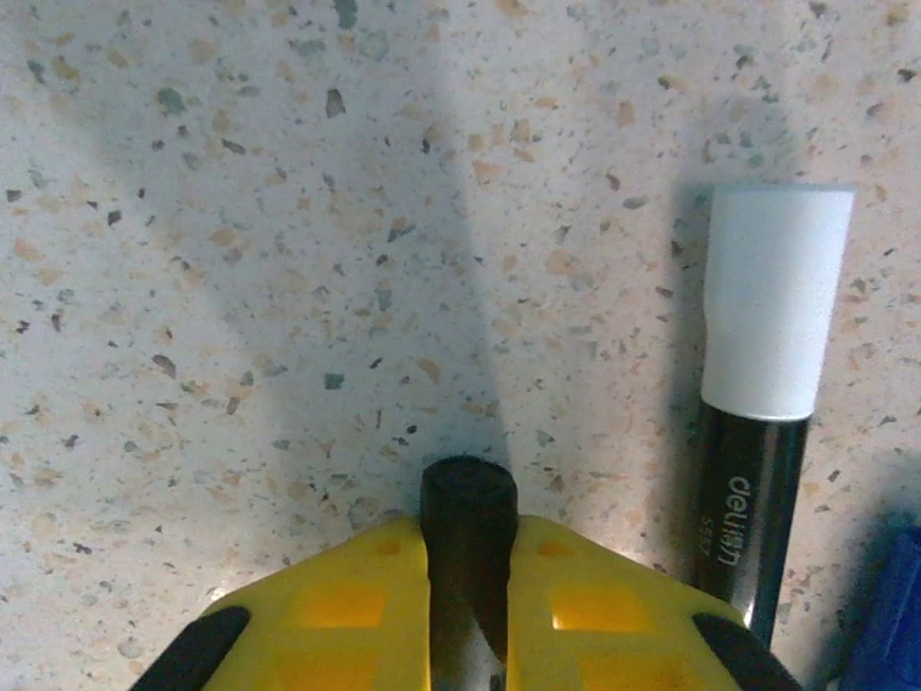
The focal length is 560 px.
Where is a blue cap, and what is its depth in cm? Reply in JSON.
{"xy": [887, 654], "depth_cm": 9.0}
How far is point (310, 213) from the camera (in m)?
0.080
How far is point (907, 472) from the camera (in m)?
0.094
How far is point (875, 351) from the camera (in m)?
0.089
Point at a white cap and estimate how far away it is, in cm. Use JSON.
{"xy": [779, 236], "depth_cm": 7.0}
